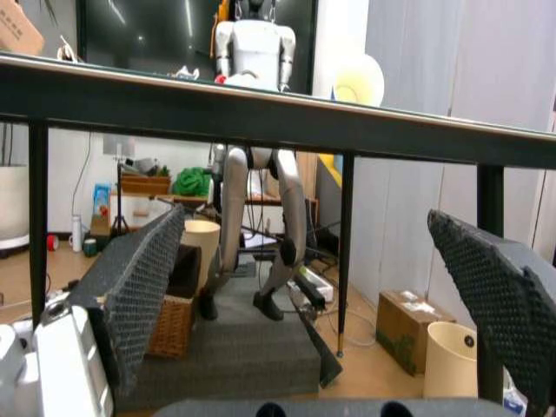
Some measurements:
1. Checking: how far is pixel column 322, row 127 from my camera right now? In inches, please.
15.6 inches.
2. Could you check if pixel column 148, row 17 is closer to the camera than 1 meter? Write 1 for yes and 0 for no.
0
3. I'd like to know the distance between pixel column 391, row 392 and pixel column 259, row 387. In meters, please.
0.555 meters.
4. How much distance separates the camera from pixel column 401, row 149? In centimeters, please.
43.8 centimeters.
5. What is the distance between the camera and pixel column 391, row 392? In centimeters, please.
116.9 centimeters.
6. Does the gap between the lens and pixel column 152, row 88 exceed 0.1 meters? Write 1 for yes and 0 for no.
1
